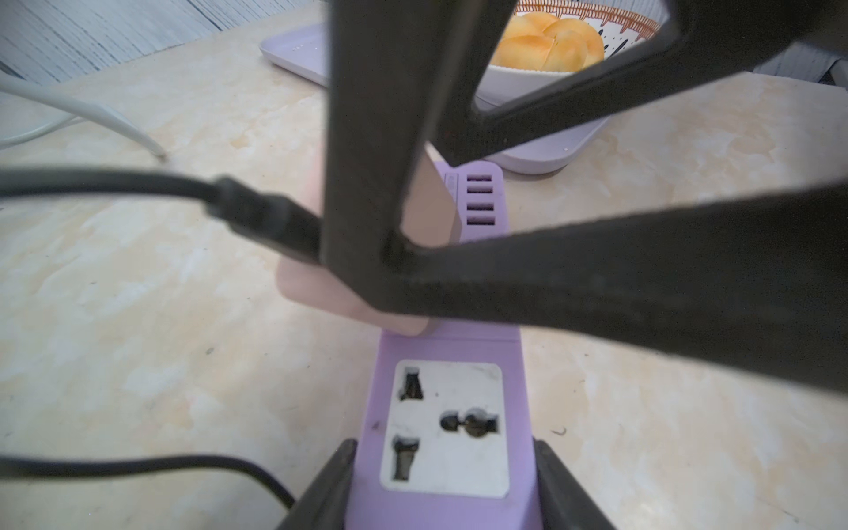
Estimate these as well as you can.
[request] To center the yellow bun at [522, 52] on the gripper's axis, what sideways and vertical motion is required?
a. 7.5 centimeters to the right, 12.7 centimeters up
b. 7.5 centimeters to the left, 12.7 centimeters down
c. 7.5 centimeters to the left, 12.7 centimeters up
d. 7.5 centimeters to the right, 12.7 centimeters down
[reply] a.
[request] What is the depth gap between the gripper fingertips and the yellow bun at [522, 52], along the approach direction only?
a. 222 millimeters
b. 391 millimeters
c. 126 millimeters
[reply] a.
